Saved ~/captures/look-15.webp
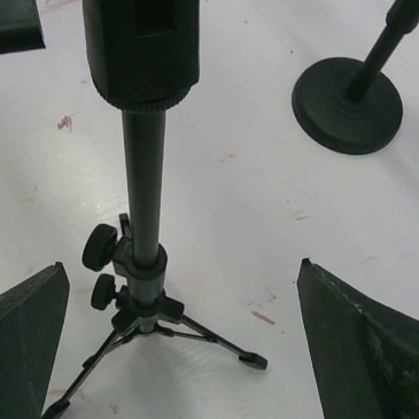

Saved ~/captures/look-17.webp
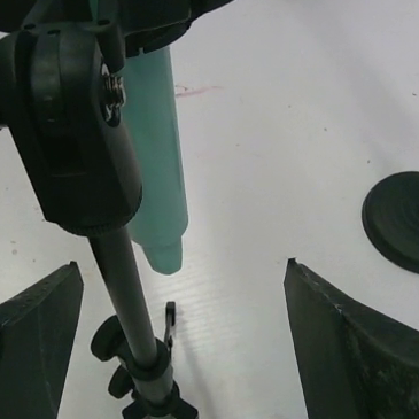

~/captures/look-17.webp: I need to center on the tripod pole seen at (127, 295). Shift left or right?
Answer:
left
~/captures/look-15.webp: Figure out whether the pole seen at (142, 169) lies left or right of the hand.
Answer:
left
